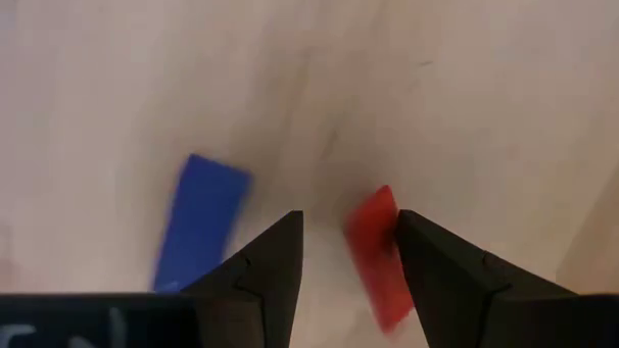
To switch this shot from landscape to portrait, suppose you rotate it a quarter turn to the left, counterclockwise. Would the red eraser at <378, 256> then sit above or below the blue eraser at <200, 221>?
1: above 2: below
1
Would the blue eraser at <200, 221> appear on the right or left if this photo were shown mirrored?
1: left 2: right
2
